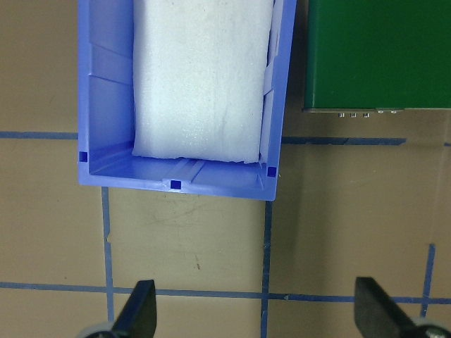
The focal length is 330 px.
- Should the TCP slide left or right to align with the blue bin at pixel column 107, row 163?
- Left
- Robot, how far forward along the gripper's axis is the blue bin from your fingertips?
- About 20.8 cm
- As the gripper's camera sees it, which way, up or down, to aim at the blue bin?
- Up
